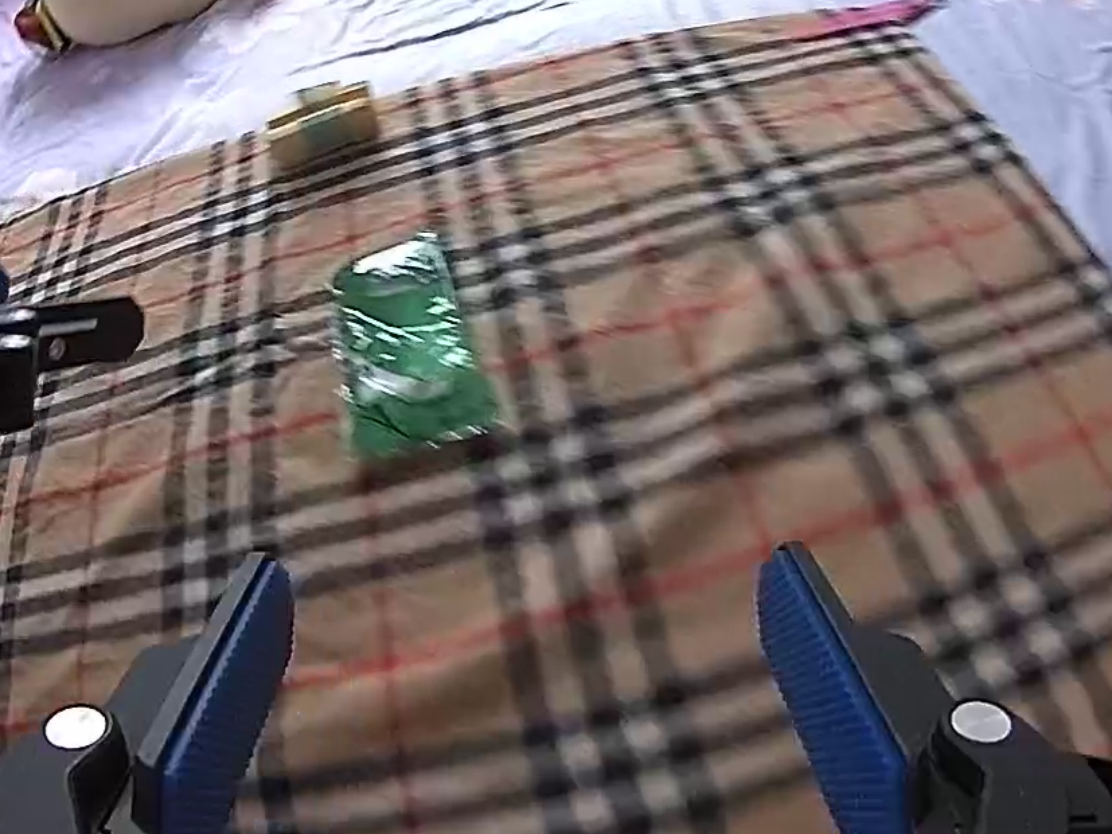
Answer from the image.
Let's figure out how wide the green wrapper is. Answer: 4.1 cm
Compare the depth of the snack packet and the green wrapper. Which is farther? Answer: the snack packet
